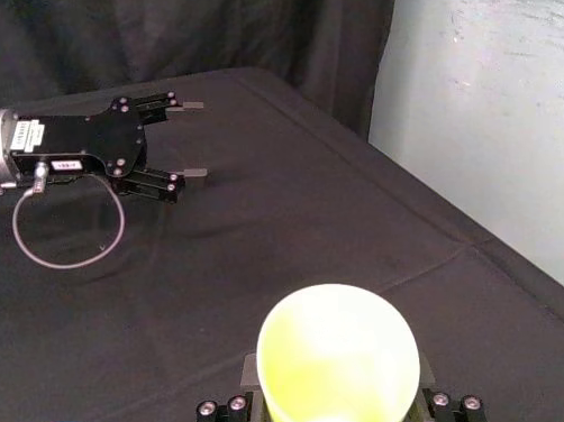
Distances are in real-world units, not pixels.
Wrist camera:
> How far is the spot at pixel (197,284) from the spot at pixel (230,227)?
8.5 cm
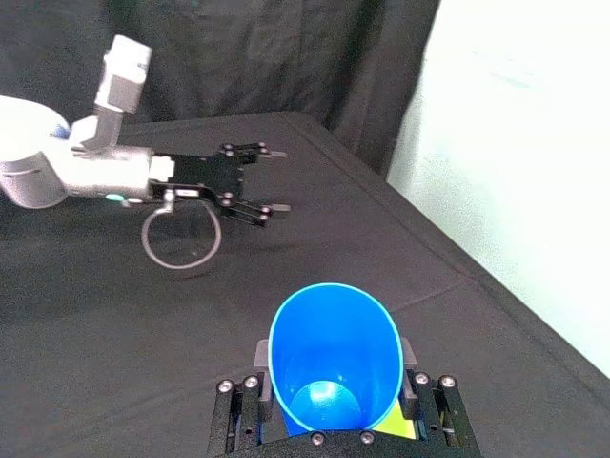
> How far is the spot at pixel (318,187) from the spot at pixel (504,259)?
44.4 cm
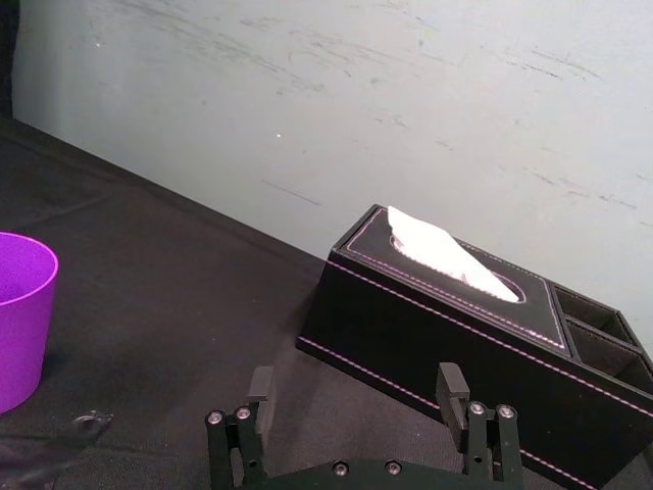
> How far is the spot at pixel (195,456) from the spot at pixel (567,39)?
62.4 cm
